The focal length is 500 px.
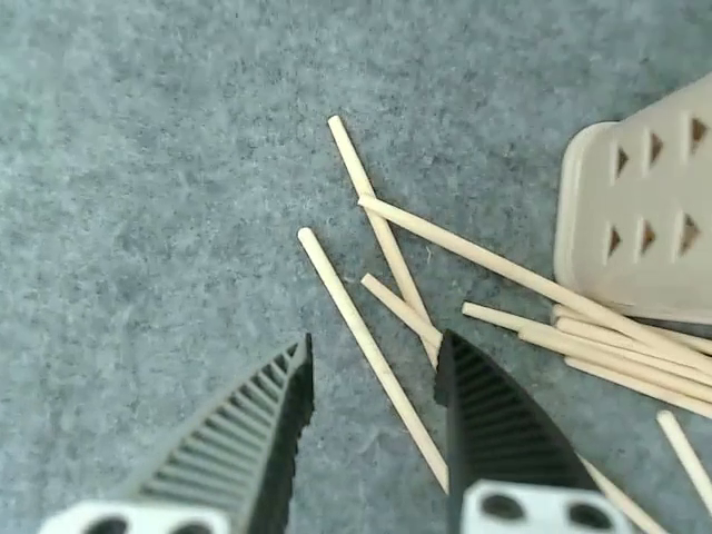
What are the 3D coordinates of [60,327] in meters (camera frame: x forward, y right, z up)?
(0.171, -0.099, -0.020)

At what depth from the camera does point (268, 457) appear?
88 millimetres

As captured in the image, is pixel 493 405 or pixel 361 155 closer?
pixel 493 405

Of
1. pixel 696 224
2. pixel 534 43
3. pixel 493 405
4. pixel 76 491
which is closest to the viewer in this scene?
pixel 493 405

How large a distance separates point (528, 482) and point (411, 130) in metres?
0.135

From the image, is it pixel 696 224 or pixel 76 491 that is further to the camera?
pixel 76 491

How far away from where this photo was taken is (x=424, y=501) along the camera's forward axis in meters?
0.184

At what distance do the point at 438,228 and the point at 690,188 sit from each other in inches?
3.03

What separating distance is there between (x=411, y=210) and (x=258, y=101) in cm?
6.7

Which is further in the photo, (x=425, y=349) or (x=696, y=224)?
(x=425, y=349)

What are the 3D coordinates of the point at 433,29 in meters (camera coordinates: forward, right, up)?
(0.187, 0.030, 0.089)

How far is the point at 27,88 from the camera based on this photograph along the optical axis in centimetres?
17.2

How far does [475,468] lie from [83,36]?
185mm

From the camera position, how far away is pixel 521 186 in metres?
0.190

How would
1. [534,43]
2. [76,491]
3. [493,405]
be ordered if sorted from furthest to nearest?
[534,43], [76,491], [493,405]

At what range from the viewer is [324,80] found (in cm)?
18.2

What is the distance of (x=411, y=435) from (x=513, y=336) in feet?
0.173

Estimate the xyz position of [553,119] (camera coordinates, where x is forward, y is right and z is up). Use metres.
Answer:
(0.193, 0.076, 0.057)

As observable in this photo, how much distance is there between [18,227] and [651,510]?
25.3 centimetres

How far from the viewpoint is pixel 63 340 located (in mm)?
171

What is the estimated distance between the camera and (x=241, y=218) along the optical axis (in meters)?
0.178

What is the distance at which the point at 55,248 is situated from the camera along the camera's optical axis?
17.1 centimetres

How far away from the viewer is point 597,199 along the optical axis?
17.6 centimetres
